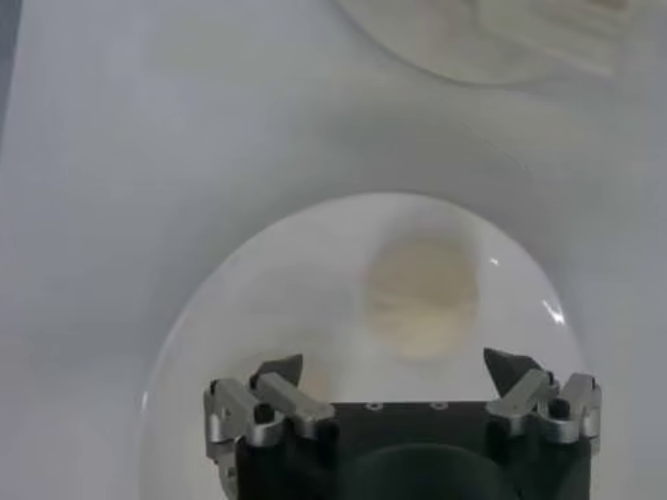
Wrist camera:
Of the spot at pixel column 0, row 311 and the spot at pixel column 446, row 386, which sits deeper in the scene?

The spot at pixel column 446, row 386

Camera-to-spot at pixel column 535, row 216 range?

0.345 m

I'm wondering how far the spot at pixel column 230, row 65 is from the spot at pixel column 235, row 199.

0.088 m

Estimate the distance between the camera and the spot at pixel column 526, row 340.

0.327 m

